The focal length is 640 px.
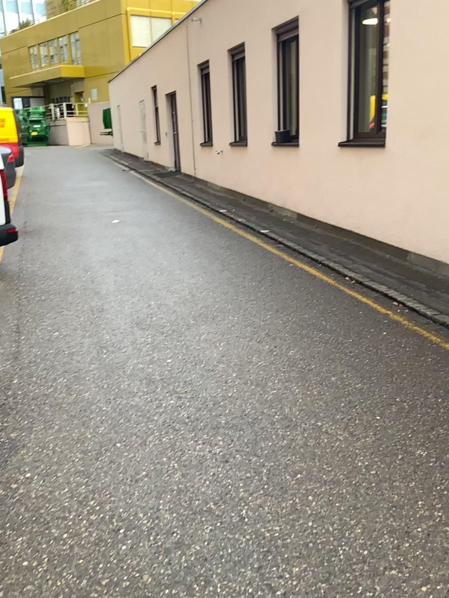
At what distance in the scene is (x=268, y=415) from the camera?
3455mm

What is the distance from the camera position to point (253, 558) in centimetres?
228

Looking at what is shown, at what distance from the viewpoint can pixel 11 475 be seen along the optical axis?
285cm

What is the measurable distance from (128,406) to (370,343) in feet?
6.10

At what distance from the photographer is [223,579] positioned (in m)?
2.18

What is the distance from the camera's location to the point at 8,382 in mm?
3857

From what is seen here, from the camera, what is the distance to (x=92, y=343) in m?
4.52

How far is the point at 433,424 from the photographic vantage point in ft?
10.9

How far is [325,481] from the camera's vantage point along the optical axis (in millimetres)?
2786

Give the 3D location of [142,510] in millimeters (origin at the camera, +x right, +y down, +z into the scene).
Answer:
(-332, 869, 2587)

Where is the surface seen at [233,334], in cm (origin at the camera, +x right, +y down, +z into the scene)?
(6, 27, 471)

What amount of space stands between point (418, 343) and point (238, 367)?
1348 millimetres

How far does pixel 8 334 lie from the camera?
4674mm

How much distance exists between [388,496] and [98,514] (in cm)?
121

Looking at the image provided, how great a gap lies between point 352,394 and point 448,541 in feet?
4.55

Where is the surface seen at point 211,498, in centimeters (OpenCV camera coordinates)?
(-5, 85, 267)

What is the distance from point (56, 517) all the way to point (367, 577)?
1230mm
